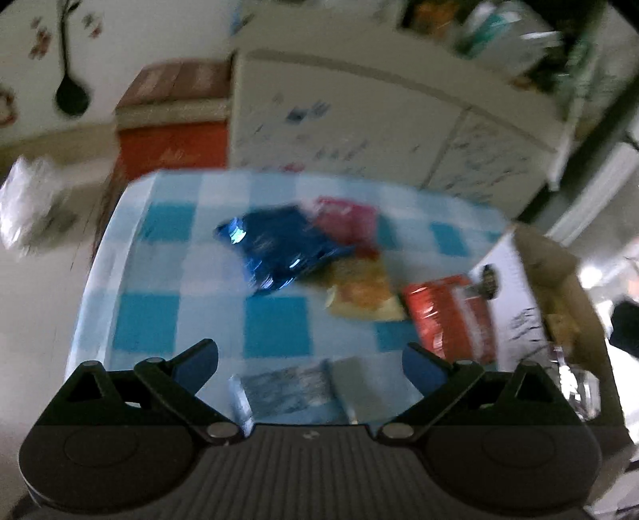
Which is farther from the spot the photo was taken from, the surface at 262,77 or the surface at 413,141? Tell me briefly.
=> The surface at 413,141 lies farther out.
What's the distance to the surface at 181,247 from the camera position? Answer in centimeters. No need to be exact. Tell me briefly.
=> I'd say 26 centimeters.
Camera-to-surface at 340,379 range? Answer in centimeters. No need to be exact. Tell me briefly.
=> The camera is 22 centimeters from the surface at 340,379.
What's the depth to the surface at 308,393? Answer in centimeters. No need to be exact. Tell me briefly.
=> Around 20 centimeters.
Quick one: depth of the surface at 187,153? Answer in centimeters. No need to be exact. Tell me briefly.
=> Maybe 47 centimeters.
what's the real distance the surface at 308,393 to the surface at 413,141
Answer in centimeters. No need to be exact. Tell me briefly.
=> I'd say 31 centimeters.
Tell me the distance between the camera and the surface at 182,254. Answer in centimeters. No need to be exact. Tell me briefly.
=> The depth is 25 centimeters.
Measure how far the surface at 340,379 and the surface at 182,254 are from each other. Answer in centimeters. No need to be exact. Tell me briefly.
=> Best guess: 18 centimeters.
